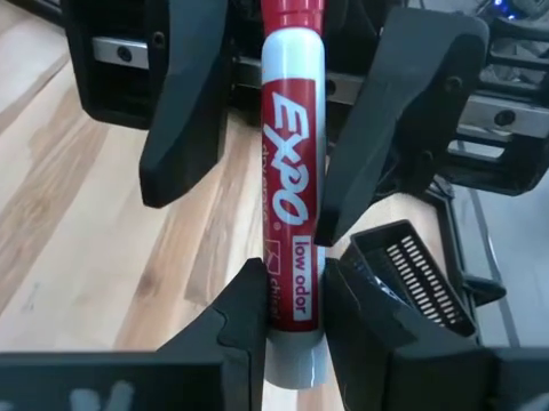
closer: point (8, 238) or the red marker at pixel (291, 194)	red marker at pixel (291, 194)
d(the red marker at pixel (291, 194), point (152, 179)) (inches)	1.3
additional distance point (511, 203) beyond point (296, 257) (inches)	101.8
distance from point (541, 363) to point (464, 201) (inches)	104.7
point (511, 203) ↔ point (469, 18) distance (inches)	119.6
